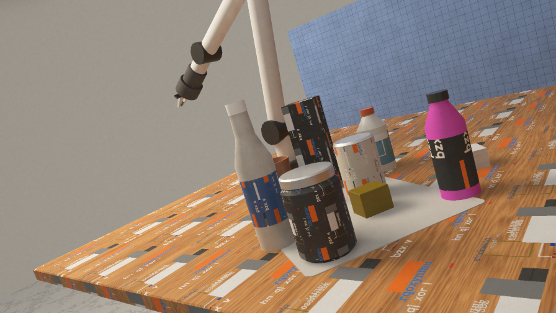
Estimate the real-world distance between the jar at pixel column 318, row 212 and the box at pixel column 309, row 133. Roughly is fine.
=> 36 cm.
How much farther from the viewer is the box at pixel column 309, row 133 than point column 448, row 143? Roughly is fine.
=> 27 cm.
Checking: how far is the bottle at pixel column 450, row 149 from the can at pixel column 358, row 161? Roughly is fine.
=> 16 cm.
